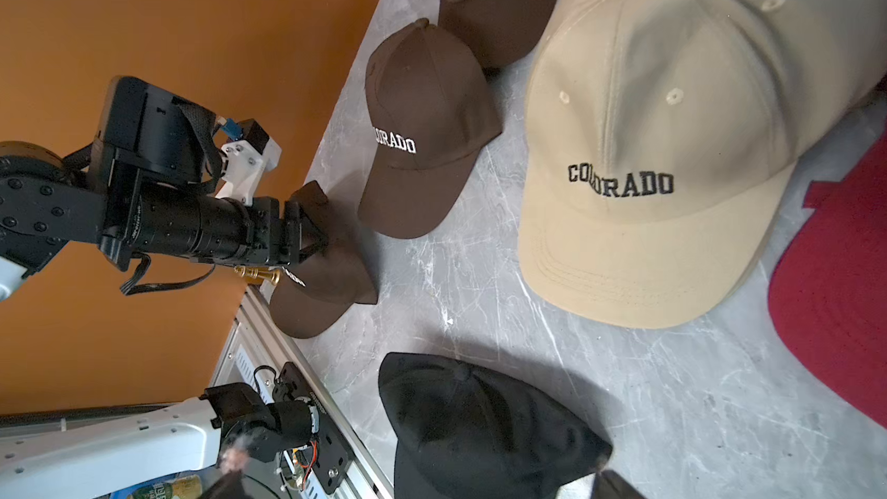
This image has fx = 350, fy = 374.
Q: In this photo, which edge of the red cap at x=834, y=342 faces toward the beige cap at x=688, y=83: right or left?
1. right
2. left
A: 2.
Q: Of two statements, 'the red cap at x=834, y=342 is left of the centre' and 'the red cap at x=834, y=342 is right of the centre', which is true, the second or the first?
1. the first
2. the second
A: 2.
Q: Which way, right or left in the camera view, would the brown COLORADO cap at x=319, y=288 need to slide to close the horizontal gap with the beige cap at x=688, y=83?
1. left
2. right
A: 2.
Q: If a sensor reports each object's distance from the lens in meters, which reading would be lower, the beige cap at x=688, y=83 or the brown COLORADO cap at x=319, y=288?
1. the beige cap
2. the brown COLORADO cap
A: 1.
